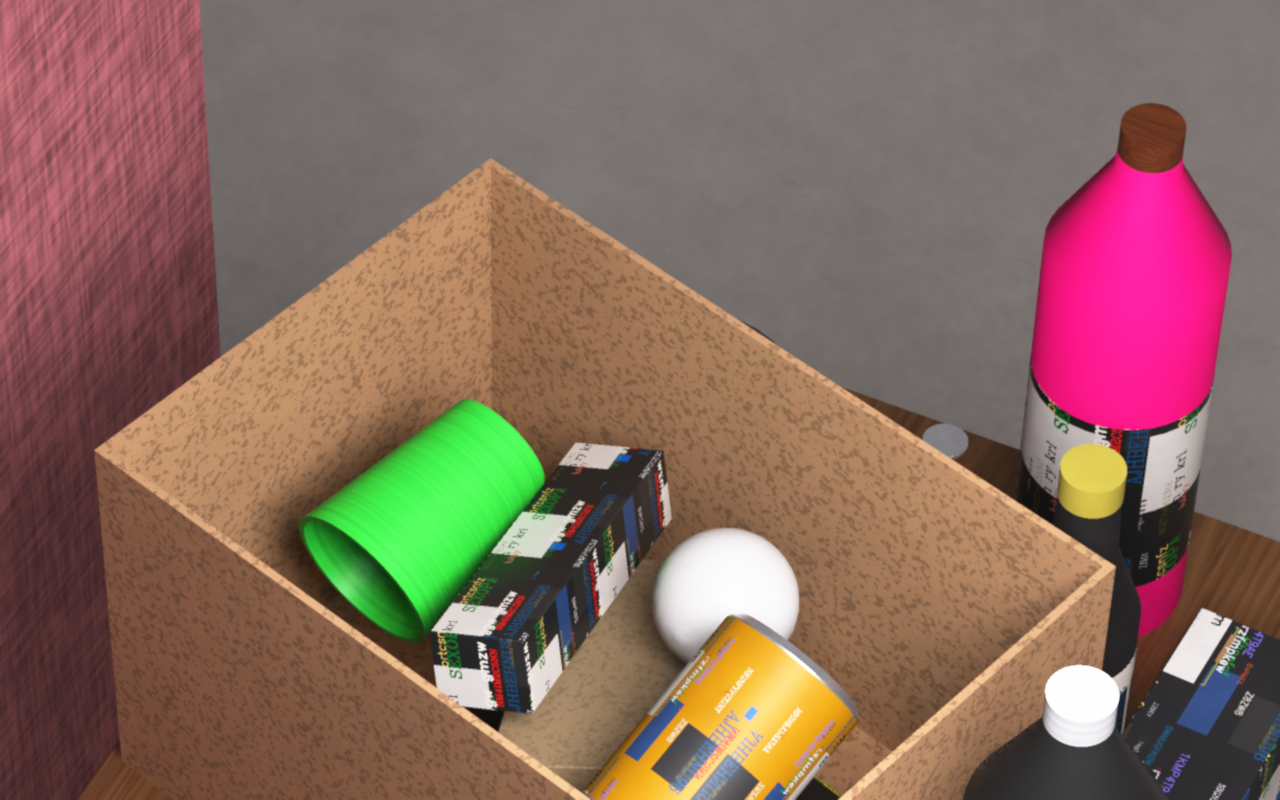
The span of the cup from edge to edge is 0.07 m.
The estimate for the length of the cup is 0.12 m.
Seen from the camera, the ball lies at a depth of 2.23 m.
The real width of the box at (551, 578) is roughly 0.06 m.
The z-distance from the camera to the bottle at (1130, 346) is 2.32 m.
